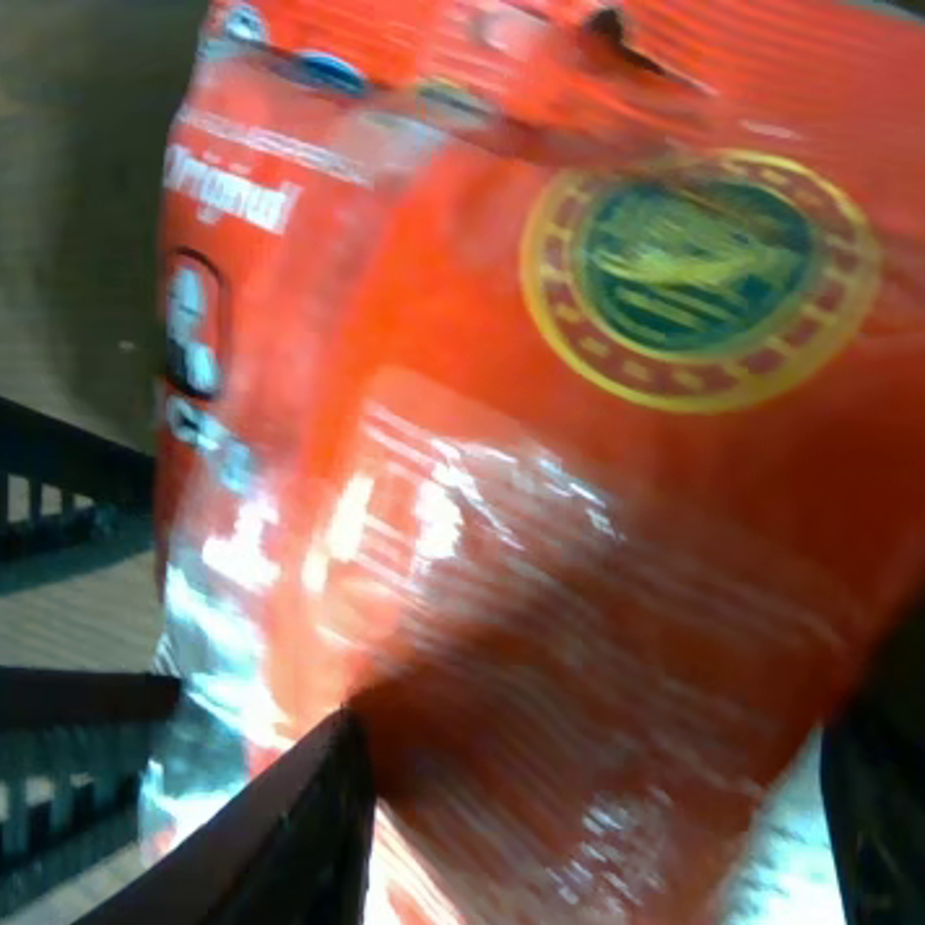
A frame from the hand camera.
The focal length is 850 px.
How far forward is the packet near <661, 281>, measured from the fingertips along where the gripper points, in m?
0.006

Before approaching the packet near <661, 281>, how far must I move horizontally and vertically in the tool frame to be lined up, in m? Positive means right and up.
0.008, 0.054

